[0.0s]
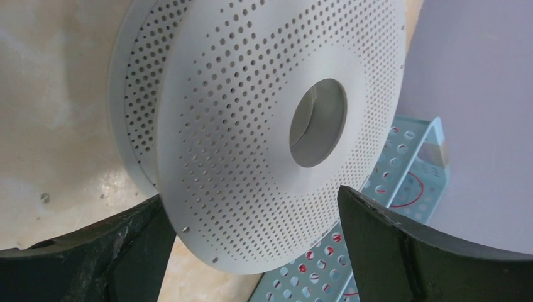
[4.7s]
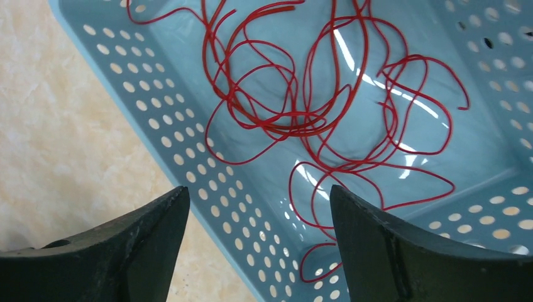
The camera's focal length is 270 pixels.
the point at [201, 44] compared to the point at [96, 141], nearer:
The point at [201, 44].
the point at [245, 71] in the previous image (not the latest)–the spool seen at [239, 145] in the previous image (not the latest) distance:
3.2 centimetres.
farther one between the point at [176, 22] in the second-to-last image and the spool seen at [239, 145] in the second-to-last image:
The point at [176, 22] in the second-to-last image.
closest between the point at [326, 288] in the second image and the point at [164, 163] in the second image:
The point at [164, 163] in the second image.
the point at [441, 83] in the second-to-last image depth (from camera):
39.3 centimetres.
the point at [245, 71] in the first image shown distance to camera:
11.0 centimetres.
